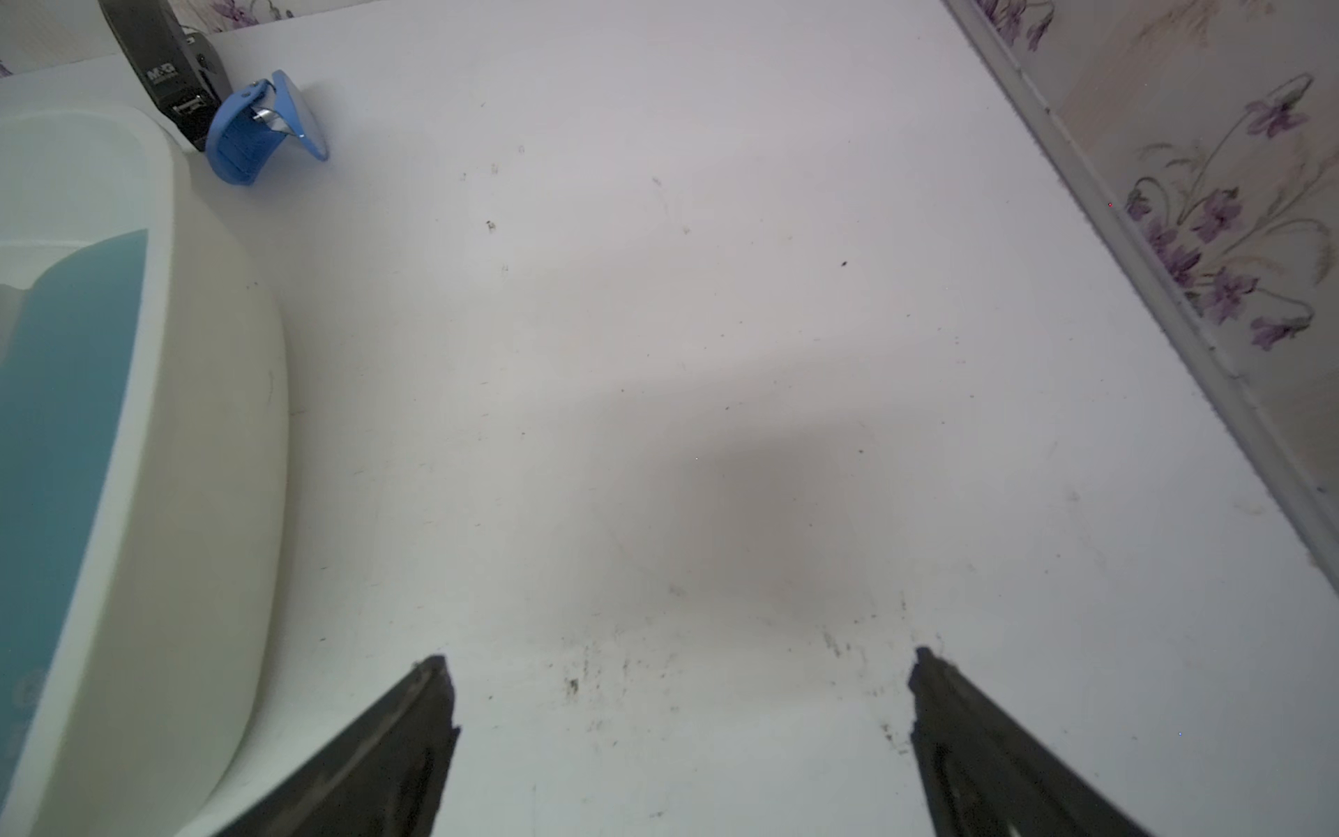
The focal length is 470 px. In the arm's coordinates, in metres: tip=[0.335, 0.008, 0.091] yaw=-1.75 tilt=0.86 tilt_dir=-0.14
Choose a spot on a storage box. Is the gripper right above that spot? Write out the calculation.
Storage box: pixel (197, 434)
Going straight down, the gripper lands at: (683, 658)
Offset right in the picture ≈ -0.144 m
Offset up in the picture ≈ 0.058 m
Picture right, in the arm's axes = (cos(yaw), sin(yaw)) = (cos(-1.75), sin(-1.75)) = (-0.178, -0.984)
Picture up, in the arm's axes = (-sin(yaw), cos(yaw)) = (0.984, -0.178)
Move = offset right × picture right + offset up × picture up = -0.144 × (-0.178, -0.984) + 0.058 × (0.984, -0.178) = (0.083, 0.131) m
Target = tip + move = (0.335, 0.008) + (0.083, 0.131) = (0.418, 0.139) m
Distance to move = √(0.083² + 0.131²) = 0.155 m
Lined up (within 0.02 m)? 0.155 ≥ 0.02, so no
